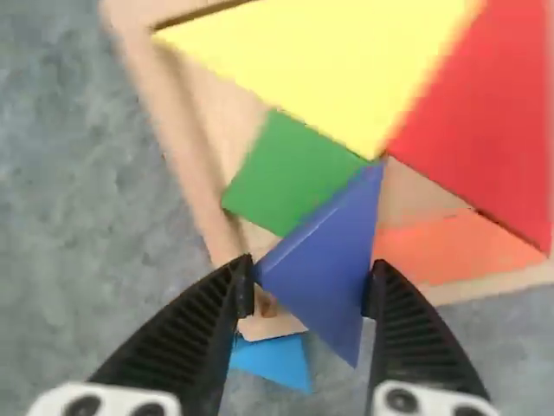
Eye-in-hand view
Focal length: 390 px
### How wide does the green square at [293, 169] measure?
about 2.9 cm

